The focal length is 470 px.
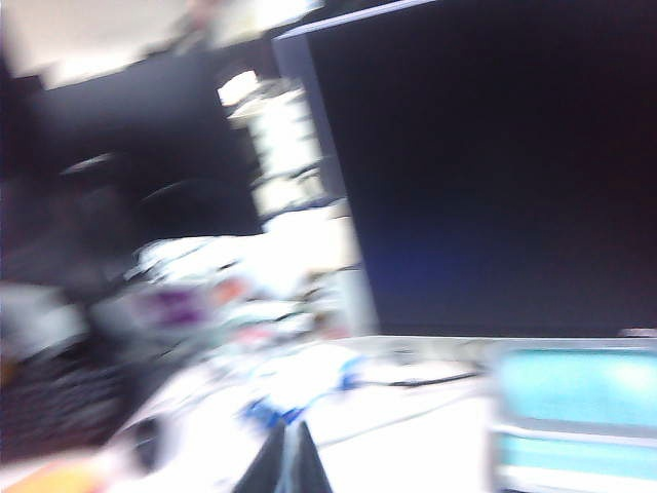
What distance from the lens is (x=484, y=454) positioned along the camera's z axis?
1.844 feet

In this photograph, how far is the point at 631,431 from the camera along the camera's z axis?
0.430 m

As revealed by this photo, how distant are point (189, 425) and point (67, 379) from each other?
0.840 ft

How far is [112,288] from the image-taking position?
80.2cm

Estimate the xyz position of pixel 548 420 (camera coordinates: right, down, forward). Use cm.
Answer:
(21.1, 17.3, 46.3)

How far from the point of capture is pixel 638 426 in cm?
43.5

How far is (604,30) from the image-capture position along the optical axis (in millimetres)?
327

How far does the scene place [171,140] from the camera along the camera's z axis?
752 mm

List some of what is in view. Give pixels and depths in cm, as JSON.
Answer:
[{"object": "table", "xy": [412, 441], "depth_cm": 60.2}]

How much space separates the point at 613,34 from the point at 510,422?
0.356m

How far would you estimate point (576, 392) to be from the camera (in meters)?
0.488

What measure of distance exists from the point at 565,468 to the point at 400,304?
0.214 metres

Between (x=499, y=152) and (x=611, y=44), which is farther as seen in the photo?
(x=499, y=152)

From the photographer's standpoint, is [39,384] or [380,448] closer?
[380,448]

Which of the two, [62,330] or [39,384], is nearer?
[39,384]

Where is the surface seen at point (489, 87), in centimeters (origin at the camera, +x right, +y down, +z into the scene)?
(12.1, -12.3, 36.6)

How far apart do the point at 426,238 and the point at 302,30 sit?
0.214m

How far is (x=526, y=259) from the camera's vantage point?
0.423 m
